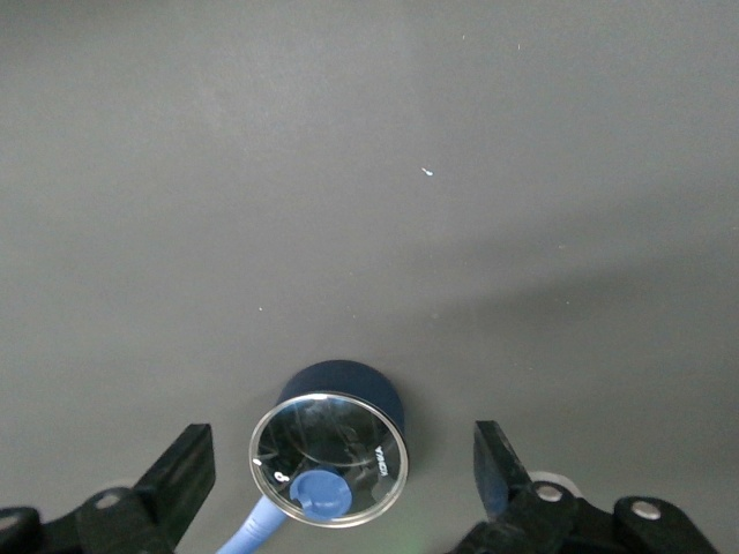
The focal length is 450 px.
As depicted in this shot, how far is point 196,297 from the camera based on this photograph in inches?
20.29

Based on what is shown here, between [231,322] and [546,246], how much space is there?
36.3 centimetres

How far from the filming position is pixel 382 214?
1.559 ft

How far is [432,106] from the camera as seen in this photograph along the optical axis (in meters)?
0.441

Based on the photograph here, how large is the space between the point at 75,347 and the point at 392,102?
475 millimetres

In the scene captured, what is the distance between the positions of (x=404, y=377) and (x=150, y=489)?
1.408 ft

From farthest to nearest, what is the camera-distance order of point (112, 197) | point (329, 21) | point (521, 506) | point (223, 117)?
point (112, 197)
point (223, 117)
point (329, 21)
point (521, 506)

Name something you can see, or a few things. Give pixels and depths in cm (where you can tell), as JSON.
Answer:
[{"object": "light blue handle", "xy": [255, 529], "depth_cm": 49.1}, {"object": "glass lid", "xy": [328, 458]}]

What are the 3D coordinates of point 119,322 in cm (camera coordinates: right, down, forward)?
(-30.3, 4.9, 53.1)

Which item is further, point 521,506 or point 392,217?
point 392,217

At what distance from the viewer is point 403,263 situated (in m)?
0.490

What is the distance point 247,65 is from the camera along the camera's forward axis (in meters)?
0.440

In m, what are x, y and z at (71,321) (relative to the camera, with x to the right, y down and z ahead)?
(-0.364, 0.048, 0.535)

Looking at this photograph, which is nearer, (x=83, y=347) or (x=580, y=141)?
(x=580, y=141)

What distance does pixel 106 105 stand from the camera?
459 millimetres

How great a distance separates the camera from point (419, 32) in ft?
1.386

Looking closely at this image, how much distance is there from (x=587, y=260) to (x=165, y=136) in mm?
464

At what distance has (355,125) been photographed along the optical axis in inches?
17.75
